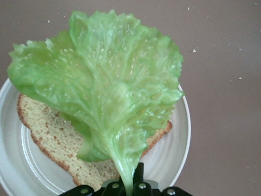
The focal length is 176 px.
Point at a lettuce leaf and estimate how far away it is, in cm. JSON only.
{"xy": [104, 86], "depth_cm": 11.3}
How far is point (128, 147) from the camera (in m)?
0.122
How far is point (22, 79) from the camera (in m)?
0.104
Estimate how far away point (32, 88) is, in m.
0.107
